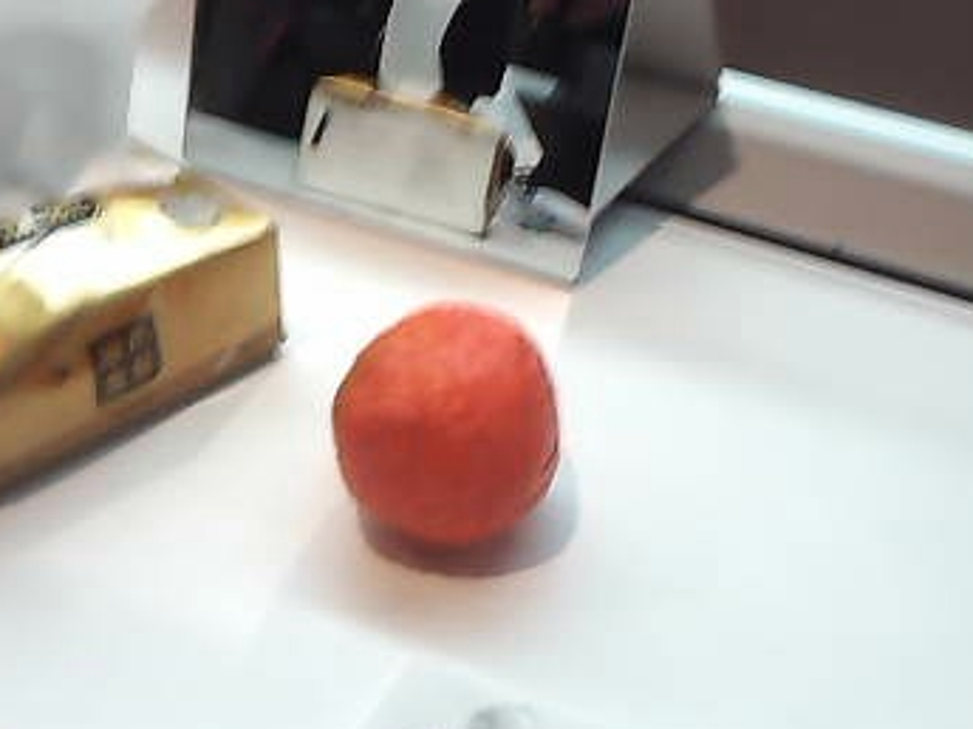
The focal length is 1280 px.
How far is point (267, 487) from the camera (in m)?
0.424
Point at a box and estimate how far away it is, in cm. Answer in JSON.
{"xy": [72, 320], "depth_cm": 40.2}
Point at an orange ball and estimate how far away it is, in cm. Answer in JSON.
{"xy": [442, 405], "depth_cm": 37.2}
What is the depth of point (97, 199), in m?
0.443
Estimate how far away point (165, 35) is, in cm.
71.2
